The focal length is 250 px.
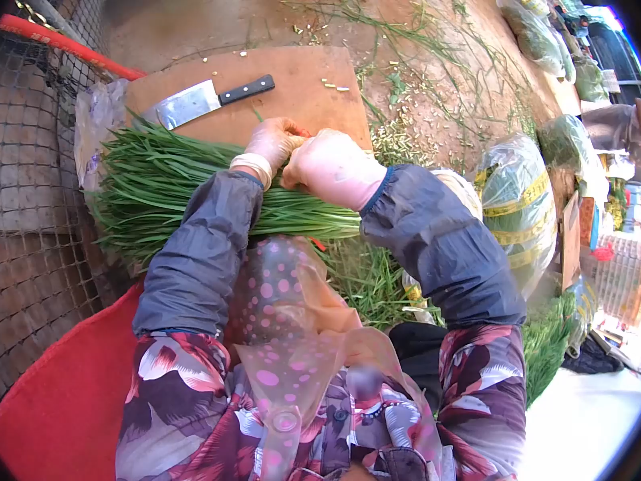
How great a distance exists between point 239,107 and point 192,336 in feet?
1.191

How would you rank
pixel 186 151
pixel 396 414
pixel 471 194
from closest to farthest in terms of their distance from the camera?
pixel 396 414
pixel 186 151
pixel 471 194

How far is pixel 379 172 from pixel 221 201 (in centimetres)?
16.2

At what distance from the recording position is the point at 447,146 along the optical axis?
78.5 centimetres

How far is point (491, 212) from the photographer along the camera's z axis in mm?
712

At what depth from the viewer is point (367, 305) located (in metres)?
0.645

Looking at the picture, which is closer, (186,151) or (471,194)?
(186,151)

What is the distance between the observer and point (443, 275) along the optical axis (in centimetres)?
21.2

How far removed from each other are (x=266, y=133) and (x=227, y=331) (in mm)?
303

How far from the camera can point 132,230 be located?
311mm

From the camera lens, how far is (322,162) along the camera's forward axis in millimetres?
242

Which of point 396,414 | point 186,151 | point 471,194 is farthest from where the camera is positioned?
point 471,194

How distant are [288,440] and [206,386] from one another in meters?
0.081

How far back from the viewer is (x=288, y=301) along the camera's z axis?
1.057ft

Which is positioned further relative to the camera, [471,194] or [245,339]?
[471,194]

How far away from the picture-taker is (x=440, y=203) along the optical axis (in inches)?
8.06

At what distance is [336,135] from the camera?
0.256 metres

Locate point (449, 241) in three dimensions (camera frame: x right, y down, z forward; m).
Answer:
(0.120, 0.001, 0.208)

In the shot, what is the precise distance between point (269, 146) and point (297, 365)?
0.857 feet

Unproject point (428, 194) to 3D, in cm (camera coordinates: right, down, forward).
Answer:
(10.2, -4.3, 21.4)

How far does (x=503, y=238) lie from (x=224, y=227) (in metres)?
0.909

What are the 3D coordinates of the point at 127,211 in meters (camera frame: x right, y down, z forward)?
(-0.309, -0.046, 0.304)
